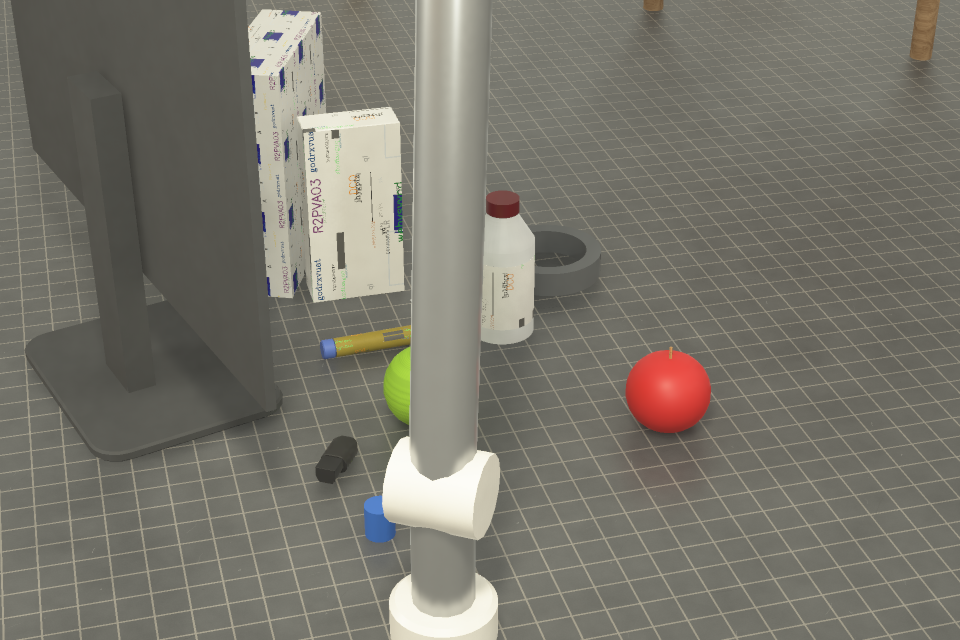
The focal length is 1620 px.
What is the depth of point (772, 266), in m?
1.604
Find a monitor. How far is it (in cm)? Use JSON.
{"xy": [154, 216], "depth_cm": 127.5}
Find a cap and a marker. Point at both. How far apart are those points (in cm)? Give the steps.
Cap: at (377, 522), depth ≈ 121.3 cm
Marker: at (365, 342), depth ≈ 145.2 cm
Gap in the image plane ≈ 13.4 cm
Depth gap = 145.2 - 121.3 = 23.9 cm
Straight-line distance = √(gap in the image plane² + depth gap²) = √(13.4² + 23.9²) = 27.4 cm
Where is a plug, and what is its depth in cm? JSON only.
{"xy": [336, 459], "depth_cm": 129.1}
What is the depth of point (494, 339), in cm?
147.3
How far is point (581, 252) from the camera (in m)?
1.605
